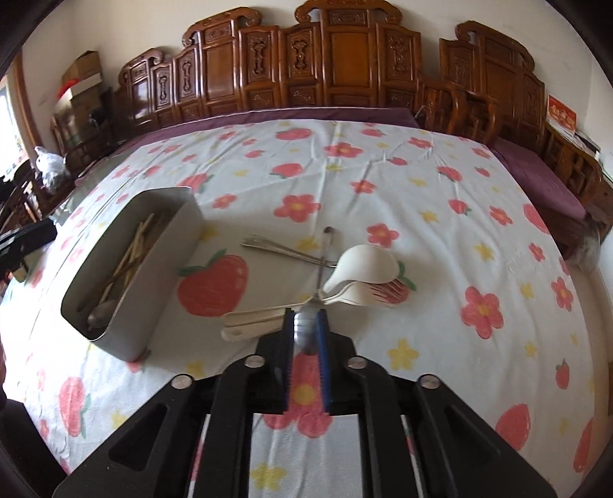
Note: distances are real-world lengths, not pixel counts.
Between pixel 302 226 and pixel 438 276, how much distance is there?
15.9 centimetres

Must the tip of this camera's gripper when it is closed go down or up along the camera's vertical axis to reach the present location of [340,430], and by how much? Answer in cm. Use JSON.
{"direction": "down", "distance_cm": 8.6}

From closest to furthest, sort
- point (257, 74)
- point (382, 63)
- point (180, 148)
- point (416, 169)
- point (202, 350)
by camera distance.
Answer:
point (202, 350) → point (416, 169) → point (180, 148) → point (382, 63) → point (257, 74)

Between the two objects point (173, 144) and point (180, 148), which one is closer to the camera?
point (180, 148)

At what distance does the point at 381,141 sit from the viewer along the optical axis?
414 millimetres

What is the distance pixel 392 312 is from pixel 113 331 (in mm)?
241

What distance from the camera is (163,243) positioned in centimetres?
20.4

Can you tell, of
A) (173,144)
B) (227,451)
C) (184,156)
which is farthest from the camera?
(173,144)

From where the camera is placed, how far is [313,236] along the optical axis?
0.256 meters

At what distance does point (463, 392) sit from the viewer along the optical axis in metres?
0.136

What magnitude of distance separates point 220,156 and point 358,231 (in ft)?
1.090

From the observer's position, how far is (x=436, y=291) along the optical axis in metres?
0.199

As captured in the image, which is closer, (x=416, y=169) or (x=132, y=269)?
(x=132, y=269)

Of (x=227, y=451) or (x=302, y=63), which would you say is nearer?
(x=227, y=451)

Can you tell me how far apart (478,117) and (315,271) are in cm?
81.5

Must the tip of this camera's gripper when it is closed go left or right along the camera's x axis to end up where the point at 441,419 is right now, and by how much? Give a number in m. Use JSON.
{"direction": "right", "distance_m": 0.038}

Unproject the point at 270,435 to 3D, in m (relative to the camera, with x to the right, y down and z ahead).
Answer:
(-0.025, 0.129, 0.135)

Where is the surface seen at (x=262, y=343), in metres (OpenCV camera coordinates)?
(-0.018, 0.036, 0.094)

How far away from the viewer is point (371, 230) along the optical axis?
0.842ft

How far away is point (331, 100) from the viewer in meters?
0.969

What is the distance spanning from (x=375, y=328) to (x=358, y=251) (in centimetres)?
7.0

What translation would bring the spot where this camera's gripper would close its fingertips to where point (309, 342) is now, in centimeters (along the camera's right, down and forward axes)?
(0.2, 2.9, 4.6)

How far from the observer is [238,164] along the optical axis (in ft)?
1.271

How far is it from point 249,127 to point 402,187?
42.5 cm

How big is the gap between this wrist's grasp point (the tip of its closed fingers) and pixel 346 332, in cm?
6.8

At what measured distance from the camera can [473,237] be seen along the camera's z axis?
0.780 ft

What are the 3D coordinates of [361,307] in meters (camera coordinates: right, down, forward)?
(0.049, 0.043, 0.198)
